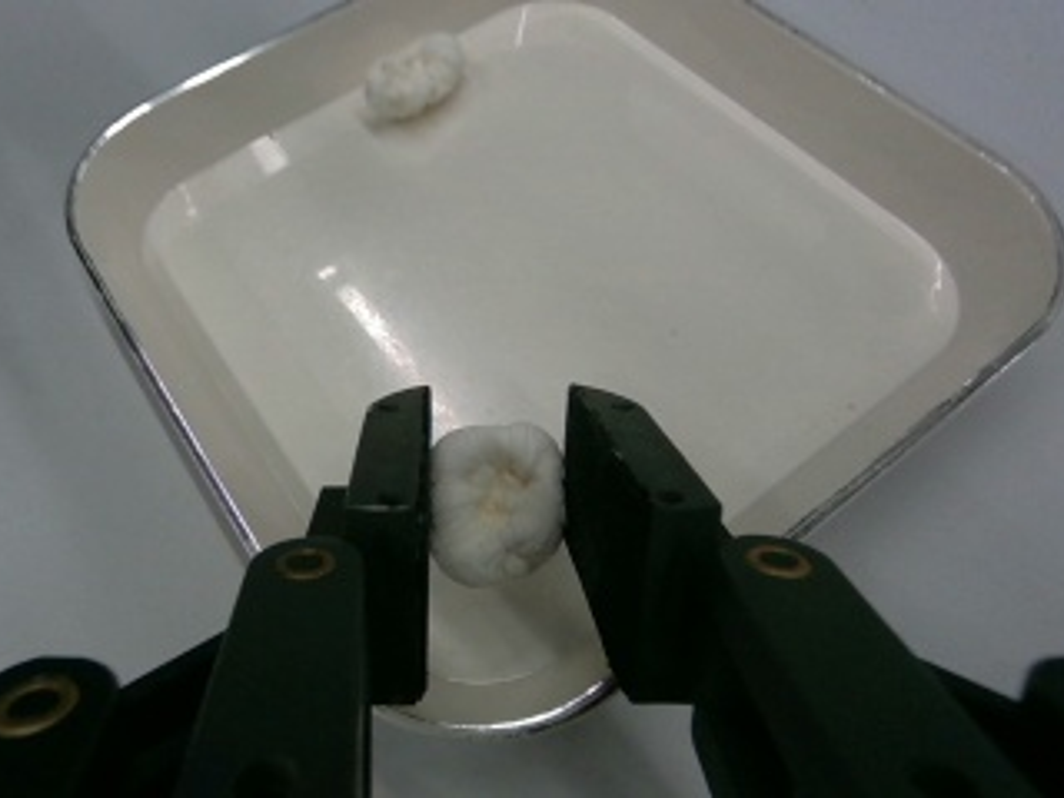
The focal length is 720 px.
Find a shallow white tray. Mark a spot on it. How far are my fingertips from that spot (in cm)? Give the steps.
Where the fingertips would meet: at (493, 453), depth ≈ 11.2 cm
Shallow white tray: at (676, 224), depth ≈ 15.3 cm
Forward = object depth - fingertip depth = 15.3 - 11.2 = 4.1 cm
Right of the fingertips ≈ 4.2 cm
Down from the fingertips ≈ -4.6 cm
Straight-line distance = √(forward² + right² + down²) = √(4.1² + 4.2² + (-4.6)²) = 7.5 cm
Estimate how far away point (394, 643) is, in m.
0.073
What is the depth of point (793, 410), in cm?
13.0
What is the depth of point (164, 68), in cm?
19.3
